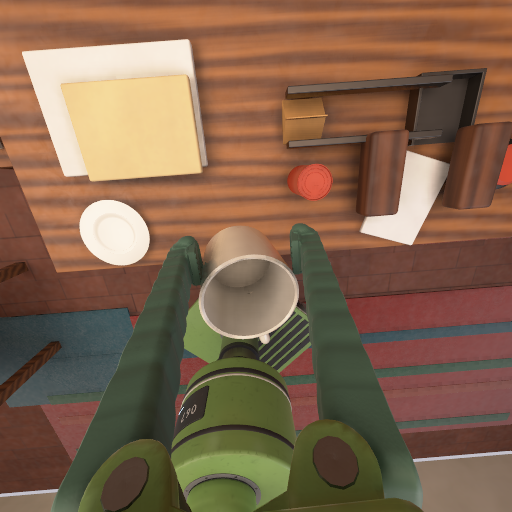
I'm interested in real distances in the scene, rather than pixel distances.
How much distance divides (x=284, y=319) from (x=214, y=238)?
0.113 m

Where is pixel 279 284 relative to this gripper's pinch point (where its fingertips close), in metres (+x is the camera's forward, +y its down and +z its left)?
(0.016, 0.037, -0.036)

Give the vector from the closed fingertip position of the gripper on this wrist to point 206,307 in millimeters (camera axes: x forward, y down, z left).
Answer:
(-24, 53, 35)

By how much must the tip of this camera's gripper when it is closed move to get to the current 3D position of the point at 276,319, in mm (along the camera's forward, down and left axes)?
(-7, 69, -31)

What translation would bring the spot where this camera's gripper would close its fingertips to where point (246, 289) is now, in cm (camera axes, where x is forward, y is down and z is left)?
(5.5, 4.9, 0.1)

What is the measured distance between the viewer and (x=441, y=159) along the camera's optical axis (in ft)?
1.892

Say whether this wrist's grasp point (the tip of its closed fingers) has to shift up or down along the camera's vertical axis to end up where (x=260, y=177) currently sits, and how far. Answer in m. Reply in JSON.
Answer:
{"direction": "up", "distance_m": 0.193}

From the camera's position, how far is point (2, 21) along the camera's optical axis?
0.458 metres

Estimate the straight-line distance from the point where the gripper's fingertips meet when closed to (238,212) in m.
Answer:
0.390

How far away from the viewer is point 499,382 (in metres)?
1.955

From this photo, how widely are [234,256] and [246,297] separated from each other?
0.335 feet

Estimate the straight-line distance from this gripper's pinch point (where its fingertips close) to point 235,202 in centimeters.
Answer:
39.0

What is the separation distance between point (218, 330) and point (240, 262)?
0.094 metres

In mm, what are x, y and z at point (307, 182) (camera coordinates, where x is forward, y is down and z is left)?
(465, -150, -105)

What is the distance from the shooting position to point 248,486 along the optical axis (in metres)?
0.495

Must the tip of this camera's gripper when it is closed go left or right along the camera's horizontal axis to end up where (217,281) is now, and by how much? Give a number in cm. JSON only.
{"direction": "left", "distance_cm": 3.7}

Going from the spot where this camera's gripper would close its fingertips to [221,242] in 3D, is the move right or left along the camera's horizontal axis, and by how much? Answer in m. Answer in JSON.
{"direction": "left", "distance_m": 0.023}

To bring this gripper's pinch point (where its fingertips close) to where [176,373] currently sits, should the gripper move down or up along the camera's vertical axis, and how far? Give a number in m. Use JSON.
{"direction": "down", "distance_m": 0.058}

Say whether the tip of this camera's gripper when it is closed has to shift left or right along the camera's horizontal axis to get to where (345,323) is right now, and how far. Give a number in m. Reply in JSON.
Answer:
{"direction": "right", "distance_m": 0.048}

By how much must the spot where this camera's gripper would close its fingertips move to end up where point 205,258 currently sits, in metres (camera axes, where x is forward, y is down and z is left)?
(-0.001, 0.009, 0.041)
